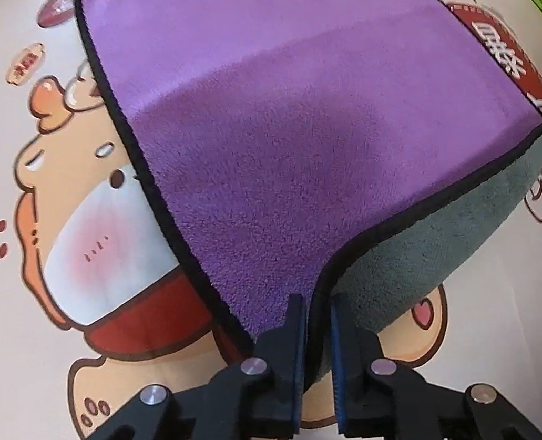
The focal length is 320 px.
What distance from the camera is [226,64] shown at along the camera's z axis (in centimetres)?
17.1

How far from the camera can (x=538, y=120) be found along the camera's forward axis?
0.653 ft

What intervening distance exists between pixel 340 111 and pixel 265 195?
6.6 centimetres

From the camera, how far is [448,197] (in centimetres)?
14.7

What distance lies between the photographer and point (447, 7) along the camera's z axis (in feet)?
0.727

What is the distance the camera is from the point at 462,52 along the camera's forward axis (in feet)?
0.667

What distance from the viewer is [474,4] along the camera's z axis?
0.785ft

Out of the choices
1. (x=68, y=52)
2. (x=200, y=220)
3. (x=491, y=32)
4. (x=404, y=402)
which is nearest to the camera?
(x=404, y=402)

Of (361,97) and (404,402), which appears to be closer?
(404,402)

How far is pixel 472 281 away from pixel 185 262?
0.155 meters

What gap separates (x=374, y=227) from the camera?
139mm

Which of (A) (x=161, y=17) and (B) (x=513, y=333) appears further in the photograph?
(A) (x=161, y=17)

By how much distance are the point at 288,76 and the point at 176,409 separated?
0.556 ft

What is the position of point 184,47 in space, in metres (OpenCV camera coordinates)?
(-0.055, -0.104, 0.172)

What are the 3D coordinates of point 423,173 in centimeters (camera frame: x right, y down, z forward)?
(8.5, -2.7, 16.7)

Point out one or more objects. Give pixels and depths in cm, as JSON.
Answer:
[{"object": "purple towel", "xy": [291, 88], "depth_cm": 17.1}]

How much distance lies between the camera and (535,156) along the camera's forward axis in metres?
0.161

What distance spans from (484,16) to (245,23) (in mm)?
261
